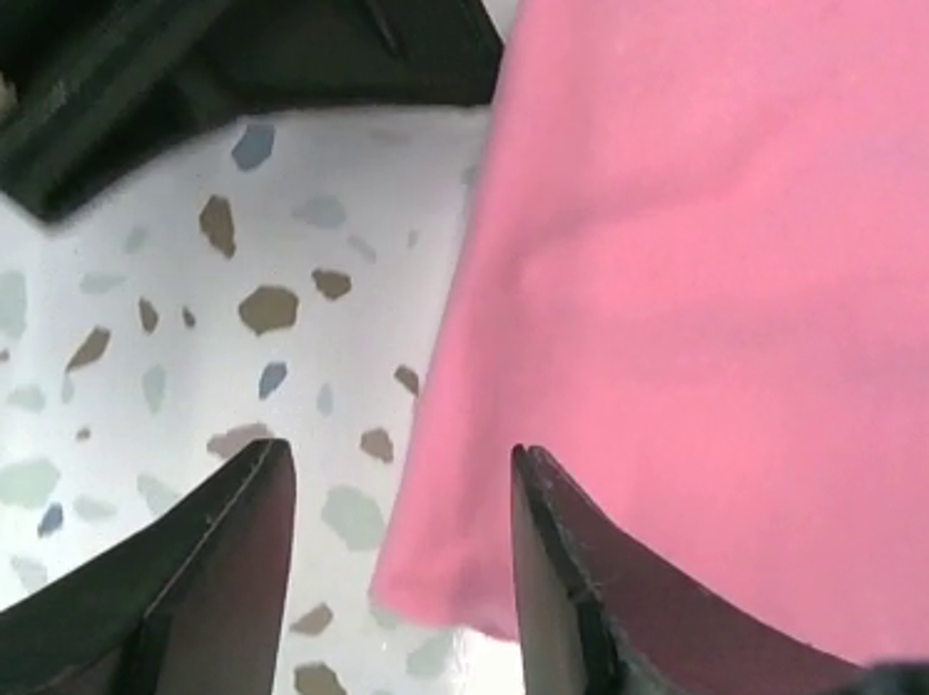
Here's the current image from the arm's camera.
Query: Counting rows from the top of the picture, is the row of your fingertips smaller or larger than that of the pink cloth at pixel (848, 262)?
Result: Larger
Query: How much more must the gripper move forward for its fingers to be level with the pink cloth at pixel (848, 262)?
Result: 7.6 cm
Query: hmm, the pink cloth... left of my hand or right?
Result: Right
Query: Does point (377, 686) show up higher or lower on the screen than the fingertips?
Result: Lower
